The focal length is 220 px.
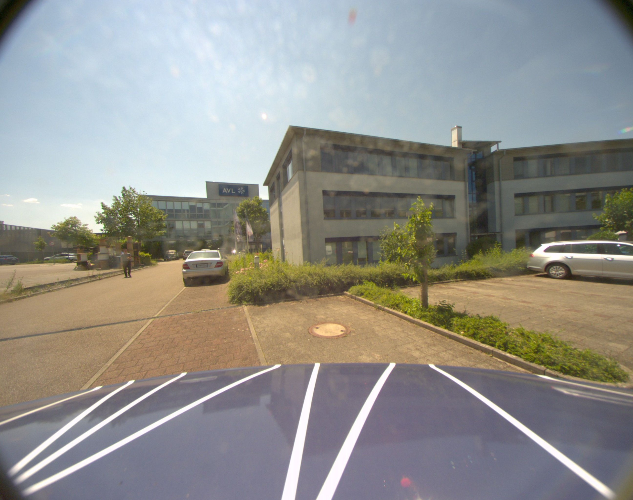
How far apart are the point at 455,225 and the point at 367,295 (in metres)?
17.0

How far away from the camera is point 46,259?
130 ft

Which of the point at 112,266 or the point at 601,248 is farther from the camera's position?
the point at 112,266

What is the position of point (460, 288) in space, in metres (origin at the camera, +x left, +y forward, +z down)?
(-4.99, 7.75, 1.26)

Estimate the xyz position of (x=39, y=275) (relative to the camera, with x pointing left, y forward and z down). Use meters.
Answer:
(20.49, 16.34, 1.71)

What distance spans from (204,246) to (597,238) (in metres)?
45.8

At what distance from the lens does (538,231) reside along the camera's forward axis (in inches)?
784

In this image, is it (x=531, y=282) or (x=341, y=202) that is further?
(x=341, y=202)

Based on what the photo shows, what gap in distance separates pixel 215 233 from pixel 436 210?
4110 cm

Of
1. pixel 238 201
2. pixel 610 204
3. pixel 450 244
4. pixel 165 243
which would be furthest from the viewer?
pixel 238 201

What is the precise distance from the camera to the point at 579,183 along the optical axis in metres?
19.3

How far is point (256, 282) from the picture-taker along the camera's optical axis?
20.4 feet

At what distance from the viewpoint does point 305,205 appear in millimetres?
14456

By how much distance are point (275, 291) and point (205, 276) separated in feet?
15.3

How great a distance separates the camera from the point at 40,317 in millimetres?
5985

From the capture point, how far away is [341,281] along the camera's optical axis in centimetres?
695

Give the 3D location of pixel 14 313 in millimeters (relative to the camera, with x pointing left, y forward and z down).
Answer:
(8890, 6504, 1795)

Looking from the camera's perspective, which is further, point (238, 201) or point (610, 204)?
point (238, 201)

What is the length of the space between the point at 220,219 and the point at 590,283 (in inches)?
1860

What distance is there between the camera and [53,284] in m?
11.2

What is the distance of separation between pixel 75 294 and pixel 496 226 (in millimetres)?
28639

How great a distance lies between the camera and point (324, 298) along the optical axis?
6.55m

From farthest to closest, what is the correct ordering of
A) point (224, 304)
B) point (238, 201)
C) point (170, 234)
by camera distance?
point (238, 201)
point (170, 234)
point (224, 304)
